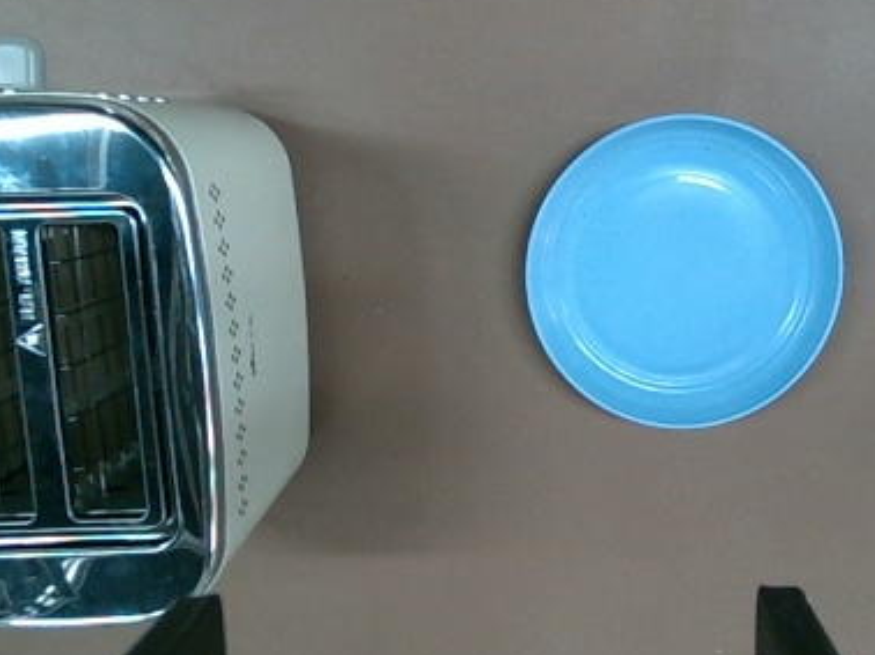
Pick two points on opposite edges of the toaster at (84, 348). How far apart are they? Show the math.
Physical size ≈ 24.2 cm
Opposite edges: (67, 94), (104, 620)
Size in pixels = √((104 - 67)² + (620 - 94)²) = 527 px
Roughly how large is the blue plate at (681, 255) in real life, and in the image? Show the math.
Physical size ≈ 19.8 cm
Opposite edges: (526, 271), (841, 271)
Size in pixels = 841 - 526 = 315 px
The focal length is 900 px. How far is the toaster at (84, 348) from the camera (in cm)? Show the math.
Distance = focal length × physical size / size in pixels = 900 × 24.2 / 527 = 41.3 cm
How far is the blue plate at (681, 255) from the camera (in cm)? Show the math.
Distance = focal length × physical size / size in pixels = 900 × 19.8 / 315 = 56.6 cm
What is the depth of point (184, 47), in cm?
55.6
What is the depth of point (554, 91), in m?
0.564
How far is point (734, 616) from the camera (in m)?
0.621
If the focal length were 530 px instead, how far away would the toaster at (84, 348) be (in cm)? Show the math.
Distance = focal length × physical size / size in pixels = 530 × 24.2 / 527 = 24.3 cm
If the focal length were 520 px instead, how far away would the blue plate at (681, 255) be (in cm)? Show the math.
Distance = focal length × physical size / size in pixels = 520 × 19.8 / 315 = 32.7 cm
